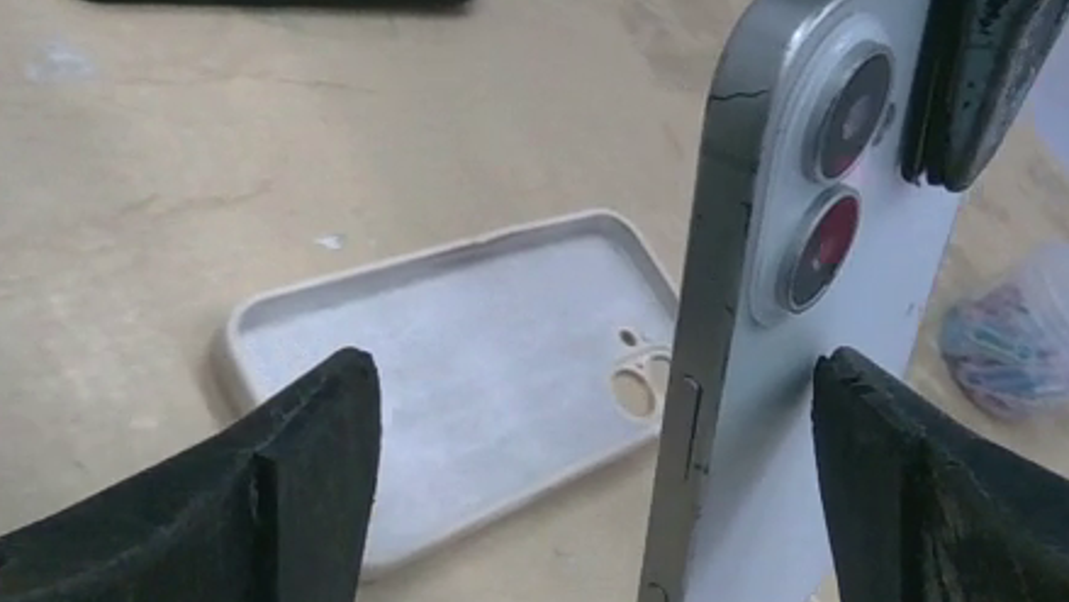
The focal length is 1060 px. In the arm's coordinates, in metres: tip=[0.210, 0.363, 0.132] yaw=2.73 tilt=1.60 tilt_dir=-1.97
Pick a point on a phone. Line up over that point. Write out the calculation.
Phone: pixel (819, 232)
Spot straight below the gripper: (595, 368)
Offset right in the picture ~ 0.003 m
Offset up in the picture ~ -0.005 m, after correcting for the viewing angle (in raw pixels, the point is above the landing spot)
Picture right, in the arm's axes = (cos(yaw), sin(yaw)) = (cos(2.73), sin(2.73)) = (-0.916, 0.400)
Picture up, in the arm's axes = (-sin(yaw), cos(yaw)) = (-0.400, -0.916)
Move = offset right * picture right + offset up * picture up = 0.003 * (-0.916, 0.400) + (-0.005) * (-0.400, -0.916) = (-0.001, 0.006) m
Goal = tip + move = (0.210, 0.363) + (-0.001, 0.006) = (0.209, 0.369) m
Length of the move = sqrt((-0.001)**2 + 0.006**2) = 0.006 m
Lined up already (within 0.02 m)? 0.006 < 0.02, so yes
